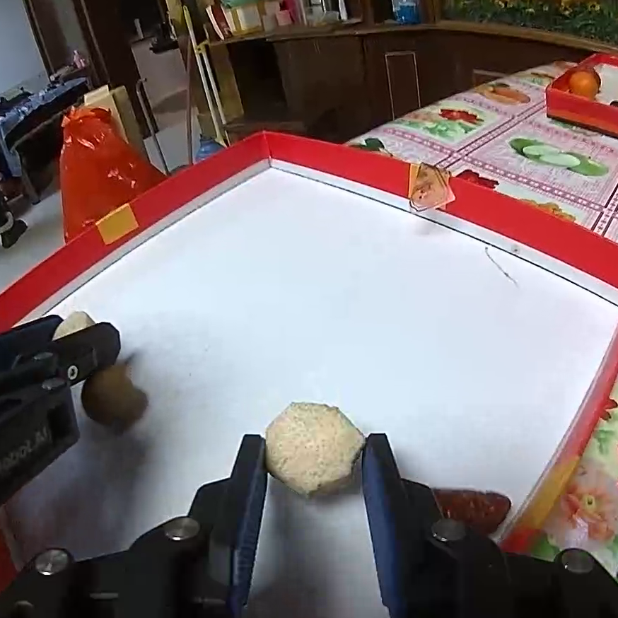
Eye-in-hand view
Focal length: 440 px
The Euclidean distance from the tray seen at (278, 273) to the beige chunk seen at (314, 445) measures 0.120 metres.
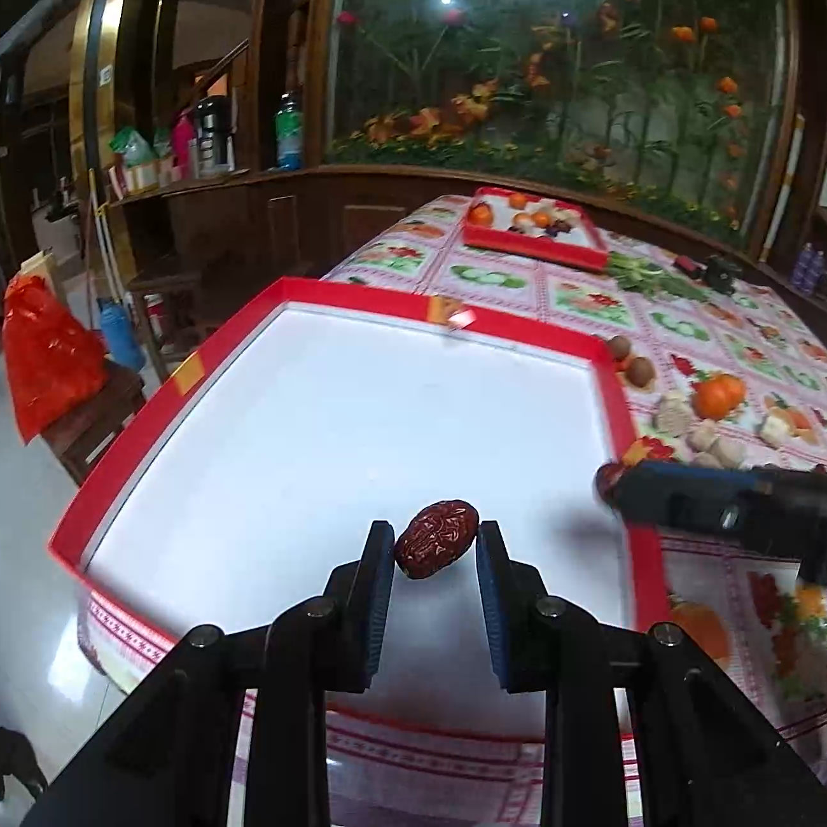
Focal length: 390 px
The Euclidean distance from the brown fruit seen at (440, 532) to the red tray seen at (582, 256) measures 0.472 metres.
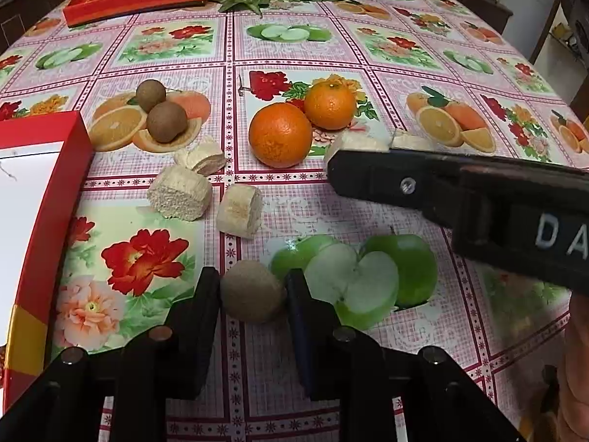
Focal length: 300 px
The Euclidean distance from the beige peeled chunk seen at (181, 193) to the red tray seen at (83, 10) measures 0.351 metres.
